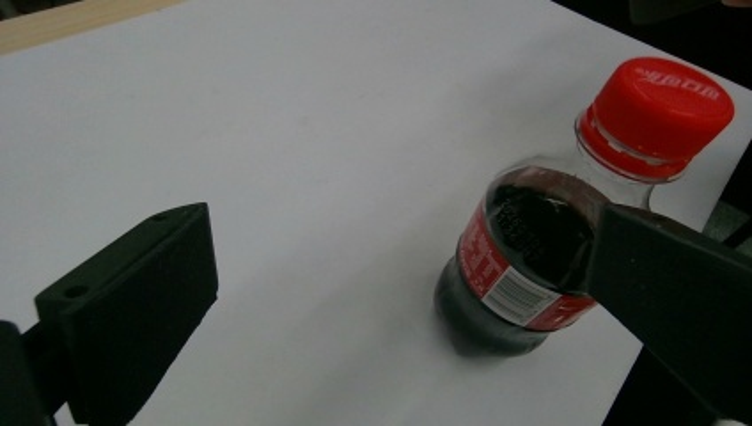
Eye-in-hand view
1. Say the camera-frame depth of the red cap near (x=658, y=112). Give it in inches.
Approx. 4.9in
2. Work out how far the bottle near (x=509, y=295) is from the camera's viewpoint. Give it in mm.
Approx. 169mm
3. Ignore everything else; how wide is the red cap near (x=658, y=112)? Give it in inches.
Approx. 1.5in
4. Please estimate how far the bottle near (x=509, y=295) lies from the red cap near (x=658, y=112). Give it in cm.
Approx. 8.9cm
